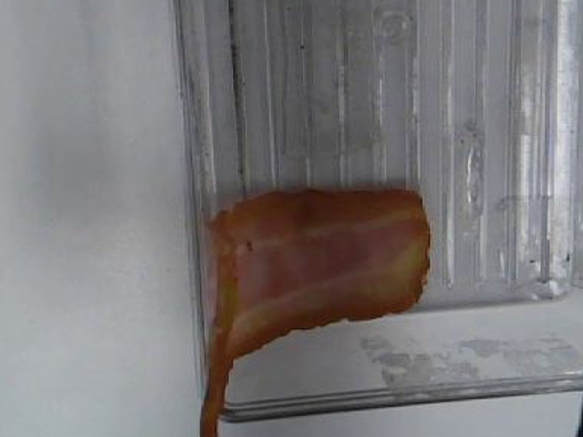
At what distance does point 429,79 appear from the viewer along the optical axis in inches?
9.27

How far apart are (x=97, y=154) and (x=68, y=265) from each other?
0.04 meters

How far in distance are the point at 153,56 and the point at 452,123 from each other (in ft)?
0.31

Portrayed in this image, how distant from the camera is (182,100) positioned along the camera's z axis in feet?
0.74

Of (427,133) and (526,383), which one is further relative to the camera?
(427,133)

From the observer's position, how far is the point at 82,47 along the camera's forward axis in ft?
0.72

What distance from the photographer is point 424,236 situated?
0.788ft

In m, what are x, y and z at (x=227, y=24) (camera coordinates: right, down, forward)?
(-0.019, -0.058, 0.224)

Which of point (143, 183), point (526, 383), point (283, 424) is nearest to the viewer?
point (526, 383)

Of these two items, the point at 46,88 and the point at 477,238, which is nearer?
the point at 46,88

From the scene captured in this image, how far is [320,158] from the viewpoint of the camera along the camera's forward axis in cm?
23.6

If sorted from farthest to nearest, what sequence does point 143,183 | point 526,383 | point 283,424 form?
1. point 283,424
2. point 143,183
3. point 526,383

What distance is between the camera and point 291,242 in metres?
0.23

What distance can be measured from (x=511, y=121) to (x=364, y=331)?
8.3 centimetres

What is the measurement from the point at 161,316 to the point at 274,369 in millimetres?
46

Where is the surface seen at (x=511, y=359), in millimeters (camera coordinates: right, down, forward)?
(64, 41, 220)

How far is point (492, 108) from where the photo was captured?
0.24 metres

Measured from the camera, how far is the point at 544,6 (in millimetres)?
236

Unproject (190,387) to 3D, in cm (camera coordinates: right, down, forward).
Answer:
(-3.3, 5.6, 24.6)

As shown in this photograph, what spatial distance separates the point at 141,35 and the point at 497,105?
11.3 cm

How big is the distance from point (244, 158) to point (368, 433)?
10.5cm

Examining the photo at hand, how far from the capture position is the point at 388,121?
0.24 metres

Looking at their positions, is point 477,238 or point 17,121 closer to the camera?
point 17,121
